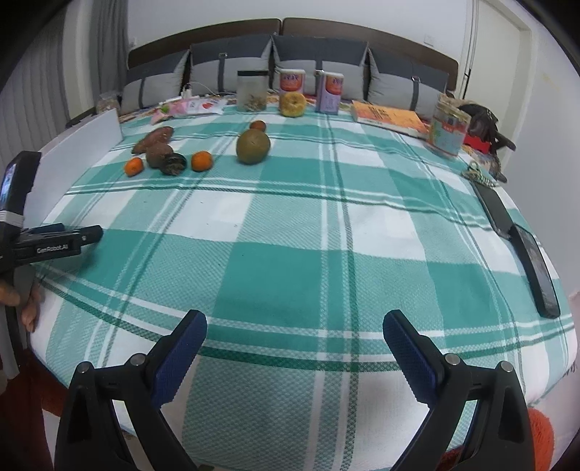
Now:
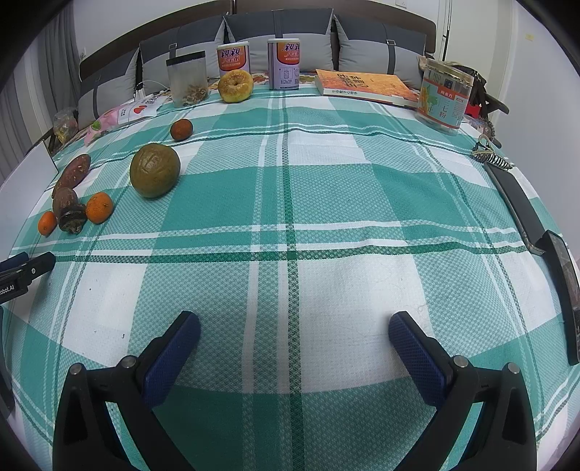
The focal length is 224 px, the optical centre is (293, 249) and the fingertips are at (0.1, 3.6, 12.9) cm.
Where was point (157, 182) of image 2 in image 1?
[258, 153]
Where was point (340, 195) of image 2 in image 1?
[369, 180]
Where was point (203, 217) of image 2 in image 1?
[290, 177]
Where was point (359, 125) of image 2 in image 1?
[381, 146]
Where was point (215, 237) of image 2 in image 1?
[300, 187]
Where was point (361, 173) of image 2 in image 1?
[381, 171]
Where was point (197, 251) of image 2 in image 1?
[289, 191]
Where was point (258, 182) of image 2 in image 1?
[321, 166]
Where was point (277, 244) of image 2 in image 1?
[336, 195]
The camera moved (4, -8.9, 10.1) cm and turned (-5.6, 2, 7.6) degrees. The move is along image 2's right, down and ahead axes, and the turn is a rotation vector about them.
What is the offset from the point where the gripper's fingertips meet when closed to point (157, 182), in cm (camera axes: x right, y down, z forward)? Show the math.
Same point in image 1: (258, 153)
Lens distortion: too large to triangulate
Estimated depth ≈ 15.5 cm
Right of the camera ≈ -11.3 cm
Down from the camera ≈ -5.6 cm
From the fingertips = (right, down, depth) - fingertips = (-11.3, -5.6, 15.5) - (0.1, 3.6, 12.9) = (-11.4, -9.2, 2.6) cm
Between the fingers? no
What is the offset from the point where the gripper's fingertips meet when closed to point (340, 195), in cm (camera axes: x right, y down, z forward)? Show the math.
Same point in image 1: (369, 180)
Lens distortion: too large to triangulate
Estimated depth ≈ 16.8 cm
Right of the camera ≈ 3.7 cm
Down from the camera ≈ -4.2 cm
From the fingertips = (right, down, depth) - fingertips = (3.7, -4.2, 16.8) - (0.1, 3.6, 12.9) = (3.6, -7.8, 3.9) cm
Between the fingers? no
